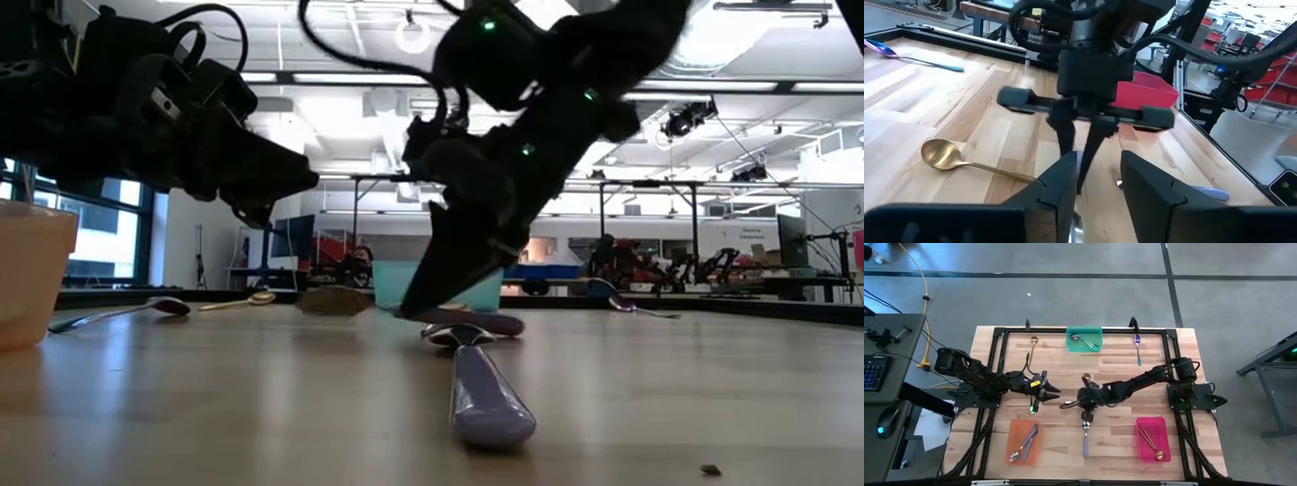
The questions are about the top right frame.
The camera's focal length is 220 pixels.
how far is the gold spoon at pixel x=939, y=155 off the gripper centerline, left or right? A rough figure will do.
left by 165 mm
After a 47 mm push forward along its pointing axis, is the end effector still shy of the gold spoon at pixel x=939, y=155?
yes
